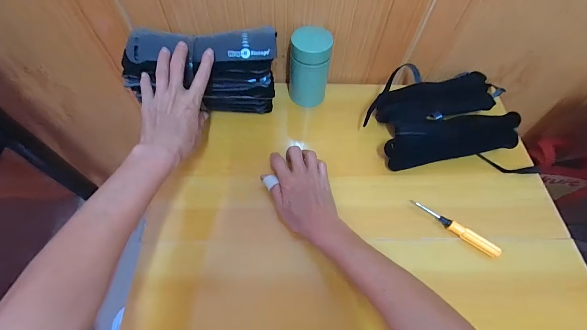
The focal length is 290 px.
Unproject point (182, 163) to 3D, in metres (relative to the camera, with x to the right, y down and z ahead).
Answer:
(-0.162, -0.002, 0.421)

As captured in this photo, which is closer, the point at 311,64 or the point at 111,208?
the point at 111,208

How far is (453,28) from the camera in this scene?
1.527ft

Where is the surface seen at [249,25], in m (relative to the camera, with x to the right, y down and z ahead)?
(-0.068, -0.215, 0.439)

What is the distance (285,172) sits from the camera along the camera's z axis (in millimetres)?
404

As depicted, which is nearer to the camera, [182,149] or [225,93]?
[182,149]

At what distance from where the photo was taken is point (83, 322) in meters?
0.217

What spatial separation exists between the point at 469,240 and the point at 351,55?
1.130ft

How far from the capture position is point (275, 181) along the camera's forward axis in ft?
1.319

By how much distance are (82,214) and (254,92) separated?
28.1 centimetres

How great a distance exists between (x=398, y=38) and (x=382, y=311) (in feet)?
1.365

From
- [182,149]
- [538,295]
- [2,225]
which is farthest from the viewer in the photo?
[2,225]

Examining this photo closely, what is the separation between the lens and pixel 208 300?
1.580 ft

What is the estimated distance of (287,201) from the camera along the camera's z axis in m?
0.384

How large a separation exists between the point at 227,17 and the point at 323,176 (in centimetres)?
27.7

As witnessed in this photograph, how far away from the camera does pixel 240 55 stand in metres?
0.396

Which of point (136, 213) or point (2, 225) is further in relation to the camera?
point (2, 225)

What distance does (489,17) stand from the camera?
1.499ft

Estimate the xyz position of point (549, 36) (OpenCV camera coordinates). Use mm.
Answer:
(443, -222, 495)

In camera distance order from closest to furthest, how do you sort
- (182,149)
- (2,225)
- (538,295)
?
(182,149)
(538,295)
(2,225)

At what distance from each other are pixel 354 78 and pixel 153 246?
0.446 m

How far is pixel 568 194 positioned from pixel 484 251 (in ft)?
2.193

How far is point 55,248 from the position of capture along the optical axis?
0.225 m
